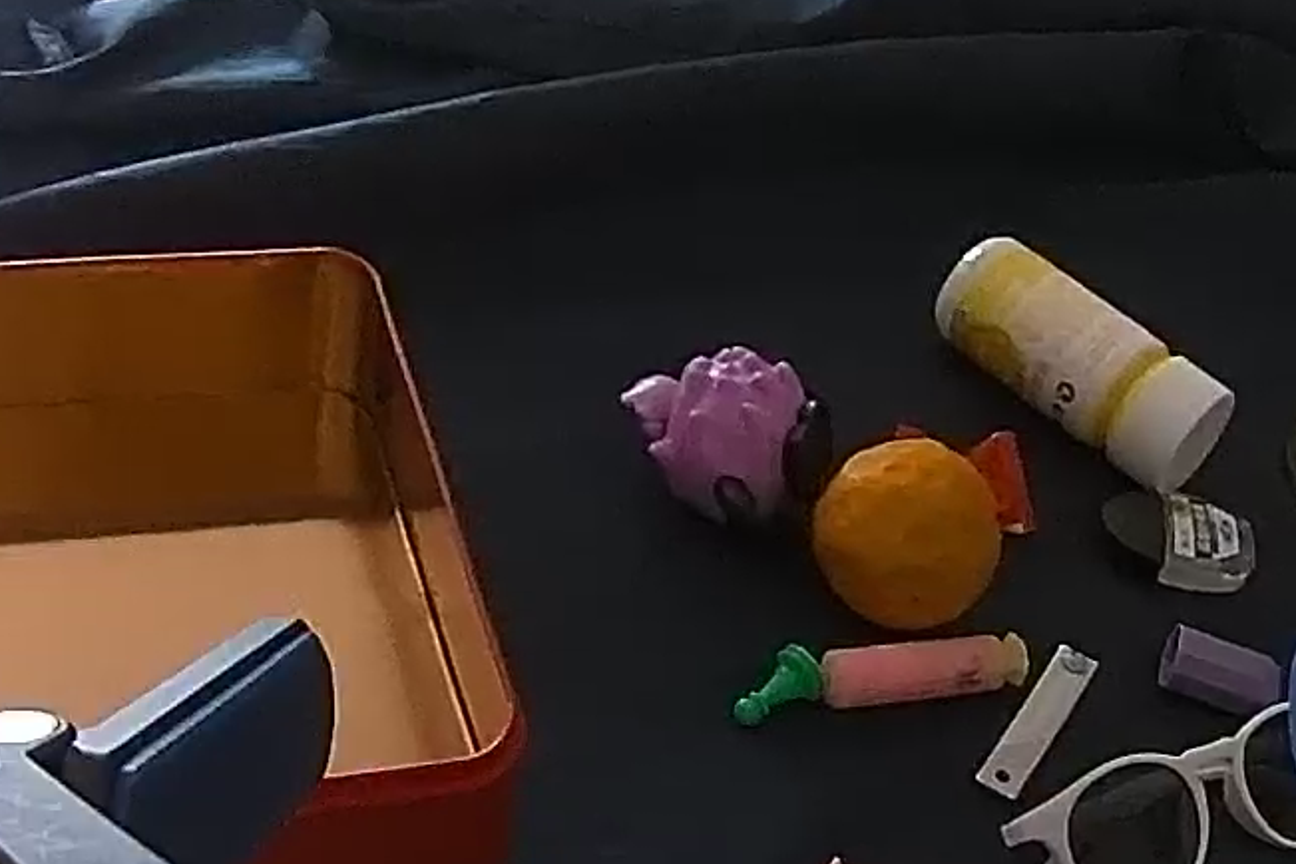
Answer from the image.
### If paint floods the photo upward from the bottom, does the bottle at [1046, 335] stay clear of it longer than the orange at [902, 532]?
Yes.

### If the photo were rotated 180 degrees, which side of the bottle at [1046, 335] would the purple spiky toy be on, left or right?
Right.

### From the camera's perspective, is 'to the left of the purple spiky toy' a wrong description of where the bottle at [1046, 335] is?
Yes.

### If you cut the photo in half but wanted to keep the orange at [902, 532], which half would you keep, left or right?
Right.

